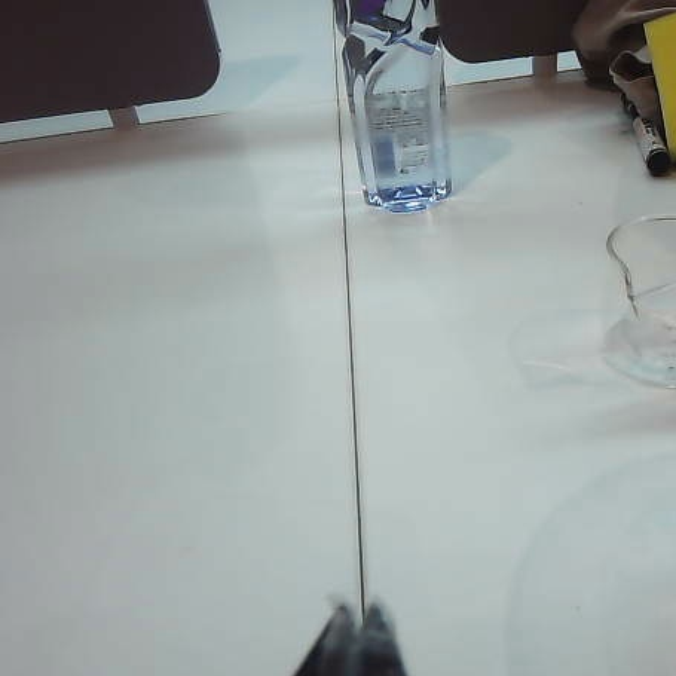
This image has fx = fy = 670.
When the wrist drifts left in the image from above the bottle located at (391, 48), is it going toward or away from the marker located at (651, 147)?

away from

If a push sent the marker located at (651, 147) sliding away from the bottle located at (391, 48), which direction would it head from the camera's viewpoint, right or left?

right

